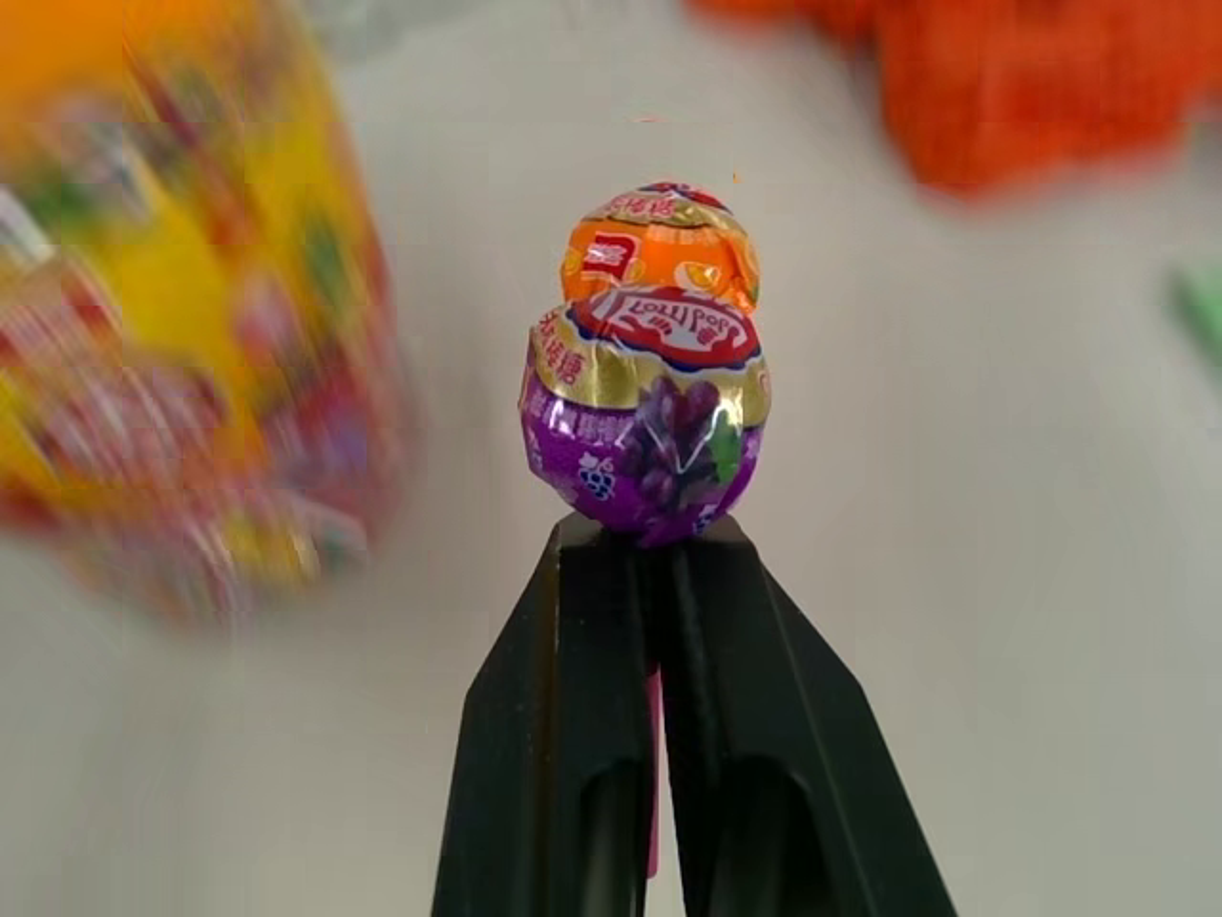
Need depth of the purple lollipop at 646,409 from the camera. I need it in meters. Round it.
Around 0.07 m.
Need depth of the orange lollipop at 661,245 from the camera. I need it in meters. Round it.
Around 0.11 m.
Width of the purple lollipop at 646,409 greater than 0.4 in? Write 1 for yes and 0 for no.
1
